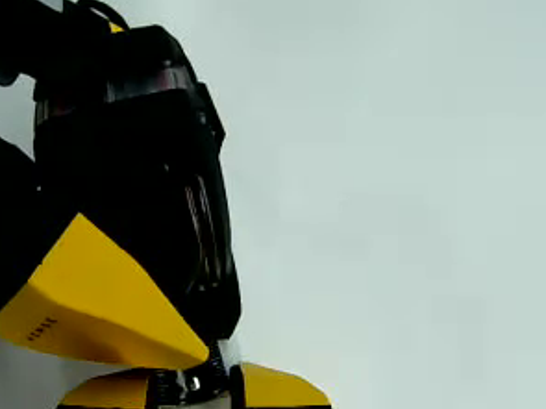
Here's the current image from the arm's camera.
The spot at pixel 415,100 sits 21.4 centimetres from the camera.
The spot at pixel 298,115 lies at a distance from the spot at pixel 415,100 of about 7.4 centimetres.
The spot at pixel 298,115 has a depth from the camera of 19.9 centimetres.
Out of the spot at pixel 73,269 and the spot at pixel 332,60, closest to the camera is the spot at pixel 73,269.
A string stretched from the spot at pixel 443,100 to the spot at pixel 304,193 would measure 11.4 centimetres.
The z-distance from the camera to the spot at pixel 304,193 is 17.5 centimetres.
